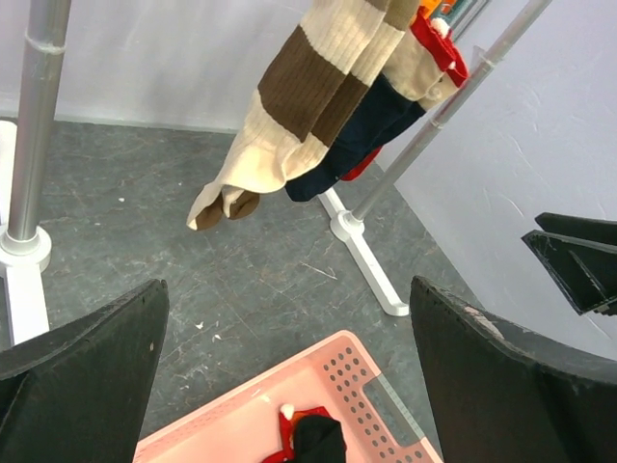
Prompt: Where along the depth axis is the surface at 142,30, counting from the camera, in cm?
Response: I'd estimate 56.7 centimeters.

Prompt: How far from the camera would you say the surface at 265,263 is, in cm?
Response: Roughly 61.4 centimeters from the viewpoint.

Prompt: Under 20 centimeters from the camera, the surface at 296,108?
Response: No.

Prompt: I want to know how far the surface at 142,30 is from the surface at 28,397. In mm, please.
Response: 614 millimeters or so.

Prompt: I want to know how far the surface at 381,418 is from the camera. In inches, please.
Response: 19.2 inches.

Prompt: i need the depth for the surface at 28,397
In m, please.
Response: 0.068 meters or so.

